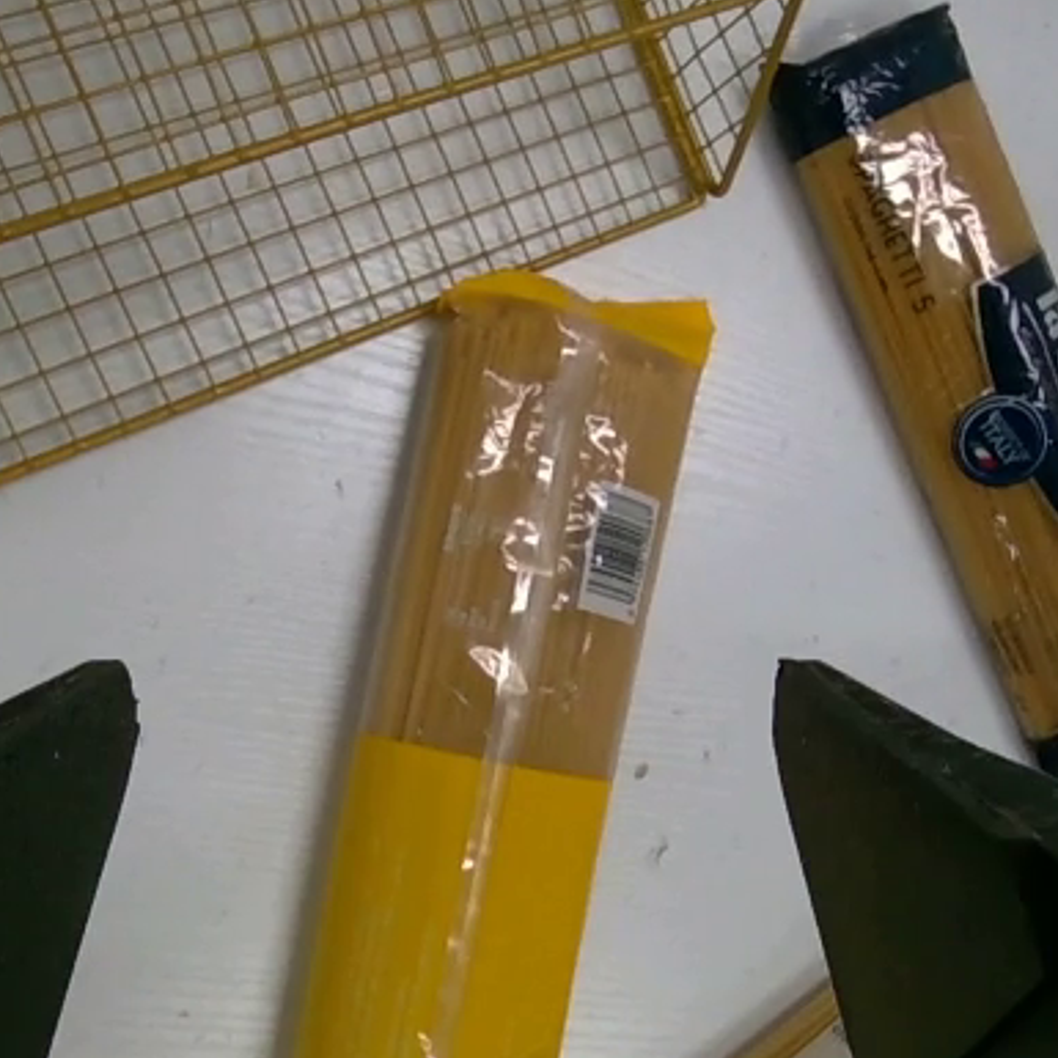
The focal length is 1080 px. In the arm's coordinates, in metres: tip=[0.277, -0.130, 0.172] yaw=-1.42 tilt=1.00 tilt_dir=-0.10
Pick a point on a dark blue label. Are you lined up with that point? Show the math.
Dark blue label: at (1040, 364)
Spot straight below the gripper: (254, 660)
Gap right in the image ~ 0.259 m
Gap up in the image ~ 0.097 m
Image right, in the arm's axes = (cos(yaw), sin(yaw)) = (cos(-1.42), sin(-1.42)) = (0.150, -0.989)
Image up, in the arm's axes = (-sin(yaw), cos(yaw)) = (0.989, 0.150)
Move = gap right * image right + gap up * image up = 0.259 * (0.150, -0.989) + 0.097 * (0.989, 0.150) = (0.135, -0.242) m
New position = tip + move = (0.277, -0.130) + (0.135, -0.242) = (0.412, -0.372) m
Length of the move = sqrt(0.135**2 + (-0.242)**2) = 0.277 m
Lined up (within 0.02 m)? 0.277 >= 0.02, so no
